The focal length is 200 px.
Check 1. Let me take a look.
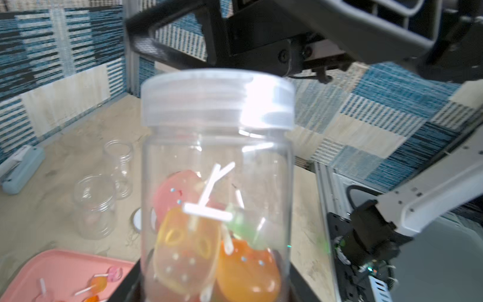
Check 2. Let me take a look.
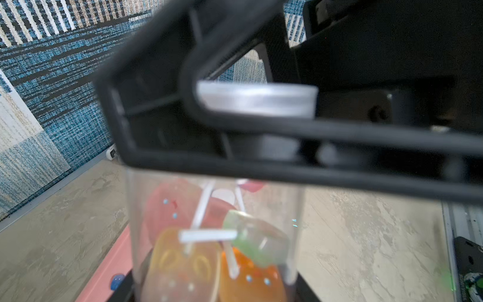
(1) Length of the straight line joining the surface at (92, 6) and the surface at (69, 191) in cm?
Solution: Approx. 35.3 centimetres.
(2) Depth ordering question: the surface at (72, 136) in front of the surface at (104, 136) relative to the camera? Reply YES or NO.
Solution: YES.
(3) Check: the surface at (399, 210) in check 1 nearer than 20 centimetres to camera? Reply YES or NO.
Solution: NO.
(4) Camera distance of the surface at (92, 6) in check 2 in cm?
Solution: Approx. 34.5 centimetres.
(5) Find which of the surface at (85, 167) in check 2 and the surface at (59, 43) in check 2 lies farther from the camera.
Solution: The surface at (85, 167) in check 2.
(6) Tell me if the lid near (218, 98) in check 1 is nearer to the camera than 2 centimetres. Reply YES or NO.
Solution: NO.
